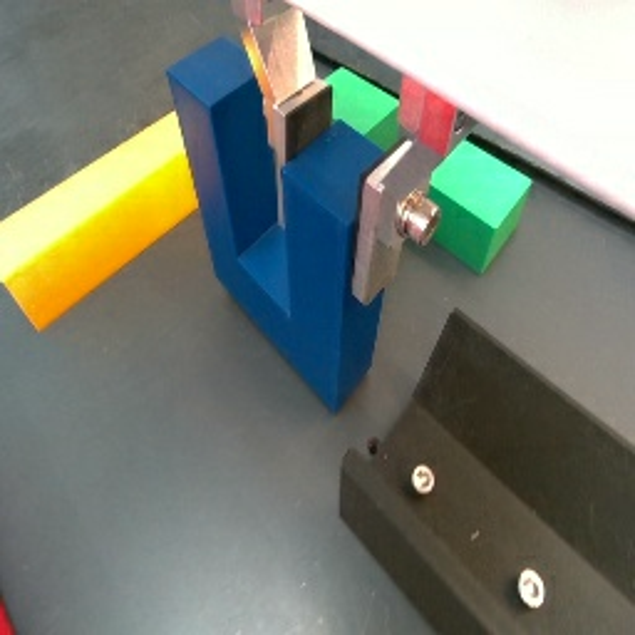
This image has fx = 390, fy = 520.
What's the length of the vector from the spot at pixel (142, 584) to the spot at pixel (346, 417), in inches? Just the number. 4.3
Camera-to-spot at pixel (142, 584) range, in inches? Just the number. 6.6
Depth reading at the spot at pixel (608, 370), in inches? Just the number. 8.1
distance from camera to the spot at pixel (346, 417), in inches? Just the number. 7.9
Quick one: depth of the spot at pixel (105, 194), in inches? Just the number. 9.3
